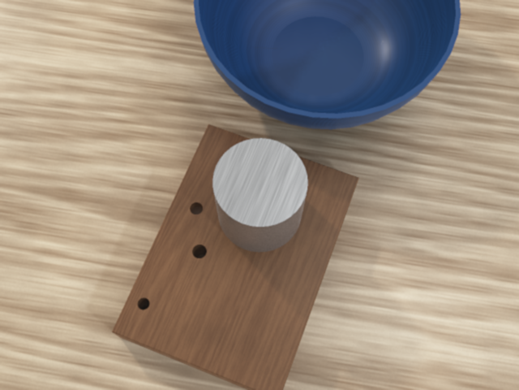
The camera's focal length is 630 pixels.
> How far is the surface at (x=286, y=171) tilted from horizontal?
0°.
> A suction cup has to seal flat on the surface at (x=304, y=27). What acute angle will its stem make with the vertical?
0°.
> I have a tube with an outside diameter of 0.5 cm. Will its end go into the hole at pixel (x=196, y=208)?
Yes.
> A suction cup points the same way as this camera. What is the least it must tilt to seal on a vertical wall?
70°.
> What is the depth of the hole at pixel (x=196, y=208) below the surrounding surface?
0.6 cm.
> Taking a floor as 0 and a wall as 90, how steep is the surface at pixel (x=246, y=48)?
39°.
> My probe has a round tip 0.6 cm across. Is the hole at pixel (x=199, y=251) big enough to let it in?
Yes.
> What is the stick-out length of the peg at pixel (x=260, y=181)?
4.9 cm.
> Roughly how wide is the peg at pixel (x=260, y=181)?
5.0 cm.
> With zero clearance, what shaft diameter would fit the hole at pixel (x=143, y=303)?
0.7 cm.
